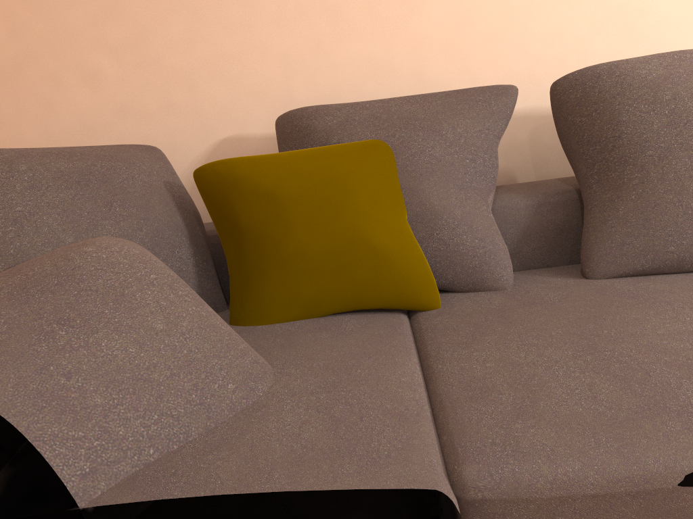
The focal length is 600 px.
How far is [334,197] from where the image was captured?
1545 millimetres

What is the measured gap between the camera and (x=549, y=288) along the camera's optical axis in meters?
1.57

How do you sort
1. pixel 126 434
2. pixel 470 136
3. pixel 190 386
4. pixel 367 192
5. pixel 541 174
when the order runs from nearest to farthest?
pixel 126 434 < pixel 190 386 < pixel 367 192 < pixel 470 136 < pixel 541 174

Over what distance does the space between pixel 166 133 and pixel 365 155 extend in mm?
898

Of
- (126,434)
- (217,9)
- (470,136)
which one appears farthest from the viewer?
(217,9)

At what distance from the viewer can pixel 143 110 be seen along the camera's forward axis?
216cm

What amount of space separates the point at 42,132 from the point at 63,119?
0.31 feet

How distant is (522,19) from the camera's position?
6.75 ft

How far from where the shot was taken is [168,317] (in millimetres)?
1105

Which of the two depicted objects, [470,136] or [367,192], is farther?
[470,136]

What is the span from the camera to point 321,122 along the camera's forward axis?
1.82 metres

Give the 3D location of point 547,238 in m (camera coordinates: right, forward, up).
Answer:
(0.60, 1.79, 0.06)

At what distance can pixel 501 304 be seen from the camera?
59.2 inches

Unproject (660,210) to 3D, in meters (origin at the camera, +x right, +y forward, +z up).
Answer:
(0.80, 1.52, 0.12)

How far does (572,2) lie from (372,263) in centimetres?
125

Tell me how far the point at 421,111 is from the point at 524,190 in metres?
0.40

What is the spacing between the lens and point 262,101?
214 centimetres

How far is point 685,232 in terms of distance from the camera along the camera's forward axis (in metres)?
1.51

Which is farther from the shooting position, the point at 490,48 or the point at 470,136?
the point at 490,48

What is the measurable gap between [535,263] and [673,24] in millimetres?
1014

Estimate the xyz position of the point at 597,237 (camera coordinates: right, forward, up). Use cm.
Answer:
(67, 160, 6)

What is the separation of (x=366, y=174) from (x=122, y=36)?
1111mm

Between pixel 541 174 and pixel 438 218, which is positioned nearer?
pixel 438 218
